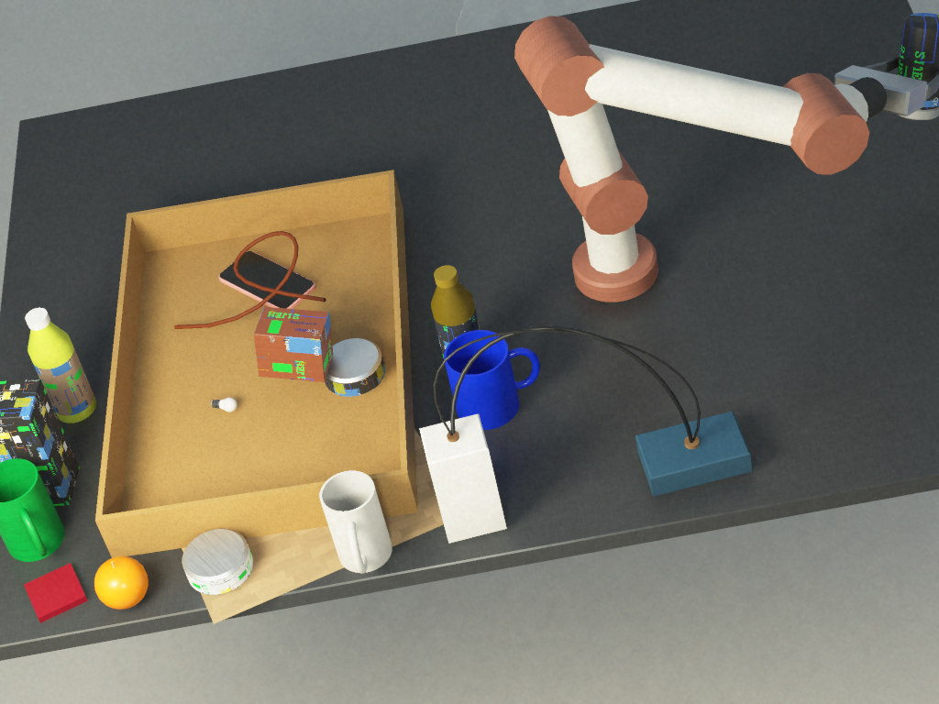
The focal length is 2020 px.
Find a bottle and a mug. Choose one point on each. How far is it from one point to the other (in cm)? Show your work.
Bottle: pixel (59, 368), depth ≈ 271.3 cm
Mug: pixel (27, 512), depth ≈ 254.0 cm
Offset across the image ≈ 18.0 cm
Depth offset = 271.3 − 254.0 = 17.3 cm
Total distance = √(offset across the image² + depth offset²) = √(18.0² + 17.3²) = 25.0 cm
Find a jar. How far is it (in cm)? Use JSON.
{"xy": [921, 58], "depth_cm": 272.4}
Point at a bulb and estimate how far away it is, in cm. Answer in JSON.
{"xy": [225, 404], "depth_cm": 273.1}
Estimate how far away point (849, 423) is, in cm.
255.2
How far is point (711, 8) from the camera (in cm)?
322.2
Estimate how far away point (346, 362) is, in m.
2.725
